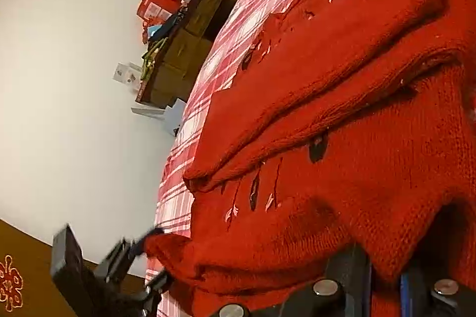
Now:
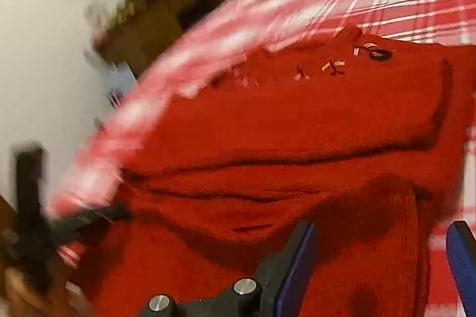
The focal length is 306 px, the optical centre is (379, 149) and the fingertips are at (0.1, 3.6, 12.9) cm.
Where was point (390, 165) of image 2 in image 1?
[409, 46]
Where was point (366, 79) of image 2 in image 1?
out of view
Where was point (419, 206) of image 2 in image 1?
[449, 77]
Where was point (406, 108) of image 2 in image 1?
out of view
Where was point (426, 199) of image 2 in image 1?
[455, 64]
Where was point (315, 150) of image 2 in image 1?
[334, 71]
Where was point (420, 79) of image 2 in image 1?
out of view
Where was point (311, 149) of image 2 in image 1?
[330, 72]
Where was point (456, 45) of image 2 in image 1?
out of view
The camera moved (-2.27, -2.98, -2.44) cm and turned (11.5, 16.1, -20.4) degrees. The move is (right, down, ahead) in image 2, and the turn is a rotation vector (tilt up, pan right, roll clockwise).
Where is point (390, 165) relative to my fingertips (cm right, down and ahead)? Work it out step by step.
Same point in image 1: (409, 46)
Lens distortion: small
Without the rotation = (409, 46) rotated by (-11.5, -16.1, 20.4) degrees = (347, 111)
Shift in y = 111 - 165 = -54 px
Pixels from centre = 111 - 149 = -38 px
Depth = (focal length * move down - pixels from centre * move ahead) / shift = (306 * (-2.98) - (-38) * (-2.44)) / (-54) = (-911.88 - 92.72) / (-54) = -1004.6 / (-54) = 18.6 cm
Right of the camera = (x - centre x) * depth / focal length = (390 - 379) * 18.6 / 306 = 0.7 cm
Down from the camera = (y - centre y) * depth / focal length = (165 - 149) * 18.6 / 306 = 1.0 cm
From the fingertips = (right, down, depth) - fingertips = (0.7, 1.0, 18.6) - (0.1, 3.6, 12.9) = (0.6, -2.6, 5.7) cm
Between the fingers? no
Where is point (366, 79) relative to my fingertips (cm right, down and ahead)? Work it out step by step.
Same point in image 1: out of view, so can't triangulate
Depth ~ 25.4 cm
Right of the camera ~ -1.2 cm
Down from the camera ~ -5.9 cm
From the fingertips = (right, down, depth) - fingertips = (-1.2, -5.9, 25.4) - (0.1, 3.6, 12.9) = (-1.3, -9.5, 12.5) cm
Between the fingers? no
